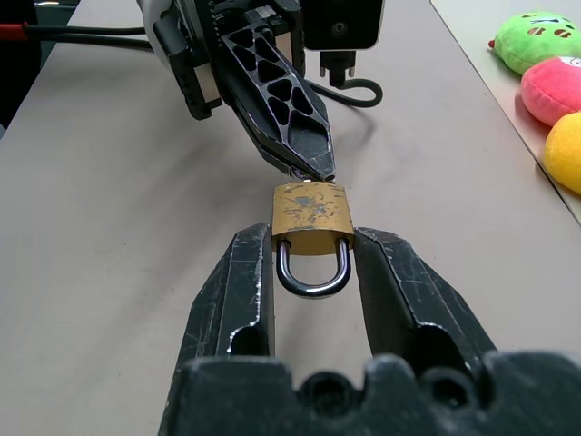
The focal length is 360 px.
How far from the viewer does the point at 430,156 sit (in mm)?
266

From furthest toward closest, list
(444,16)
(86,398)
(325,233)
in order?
(444,16), (86,398), (325,233)

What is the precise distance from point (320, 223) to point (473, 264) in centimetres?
16.1

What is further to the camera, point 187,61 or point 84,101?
point 84,101

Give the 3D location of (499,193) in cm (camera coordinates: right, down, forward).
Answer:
(15.4, -1.7, 25.8)

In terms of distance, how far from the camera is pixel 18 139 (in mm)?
205

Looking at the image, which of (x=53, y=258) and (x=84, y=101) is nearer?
(x=53, y=258)

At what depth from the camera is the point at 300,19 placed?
157 millimetres

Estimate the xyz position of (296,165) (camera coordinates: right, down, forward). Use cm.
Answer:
(0.4, -1.8, 13.0)

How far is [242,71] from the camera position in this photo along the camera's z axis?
13.8 cm

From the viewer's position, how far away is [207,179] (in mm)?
216

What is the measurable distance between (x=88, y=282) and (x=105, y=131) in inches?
4.01

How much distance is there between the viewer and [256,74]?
0.450 feet

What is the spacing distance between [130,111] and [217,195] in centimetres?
8.9

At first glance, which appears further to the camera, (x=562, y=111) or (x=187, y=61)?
(x=562, y=111)

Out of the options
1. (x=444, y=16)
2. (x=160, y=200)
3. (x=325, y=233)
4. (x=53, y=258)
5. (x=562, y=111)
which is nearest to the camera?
(x=325, y=233)

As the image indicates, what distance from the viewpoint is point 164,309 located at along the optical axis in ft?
0.548

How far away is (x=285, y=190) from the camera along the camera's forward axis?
11.0cm

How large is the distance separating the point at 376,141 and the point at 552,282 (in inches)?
5.70

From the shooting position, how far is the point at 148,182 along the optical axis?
20.6 cm

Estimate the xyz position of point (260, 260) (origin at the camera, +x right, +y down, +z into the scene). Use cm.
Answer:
(-0.6, 0.9, 7.8)

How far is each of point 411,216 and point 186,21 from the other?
0.550ft

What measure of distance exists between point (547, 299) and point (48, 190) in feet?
0.953
